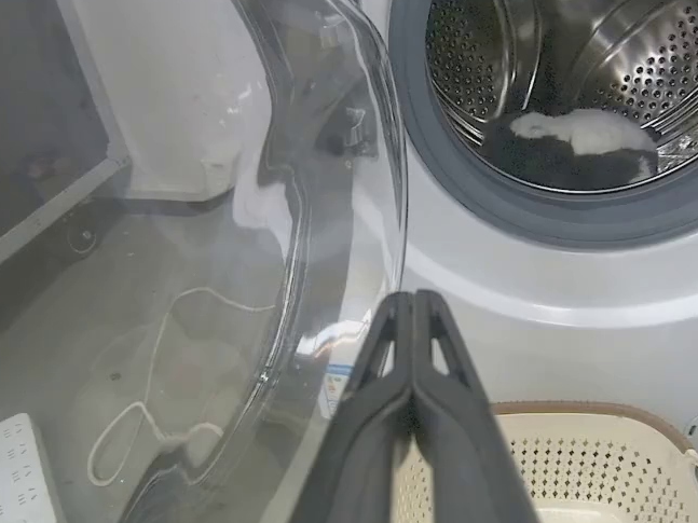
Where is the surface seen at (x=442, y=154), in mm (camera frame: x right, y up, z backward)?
(81, 92, -453)

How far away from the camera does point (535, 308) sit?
0.510 m

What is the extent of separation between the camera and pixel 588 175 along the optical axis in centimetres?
53.9

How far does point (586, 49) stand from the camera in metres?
0.688

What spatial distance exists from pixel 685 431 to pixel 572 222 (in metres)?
0.292

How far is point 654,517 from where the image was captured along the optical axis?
1.635ft

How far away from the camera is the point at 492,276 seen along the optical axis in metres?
0.511

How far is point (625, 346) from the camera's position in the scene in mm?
490

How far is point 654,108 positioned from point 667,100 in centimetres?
1.9

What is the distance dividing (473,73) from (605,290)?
41.0cm

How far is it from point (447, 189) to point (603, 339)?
21.7 centimetres

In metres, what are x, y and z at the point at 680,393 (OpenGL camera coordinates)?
(0.344, -0.138, -0.504)

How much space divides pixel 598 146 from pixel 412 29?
0.281 m

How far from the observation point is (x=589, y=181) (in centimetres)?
53.0

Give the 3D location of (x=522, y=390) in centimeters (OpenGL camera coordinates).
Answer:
(19.3, -14.5, -56.4)

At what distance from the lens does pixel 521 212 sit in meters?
0.468

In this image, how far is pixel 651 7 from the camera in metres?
0.608
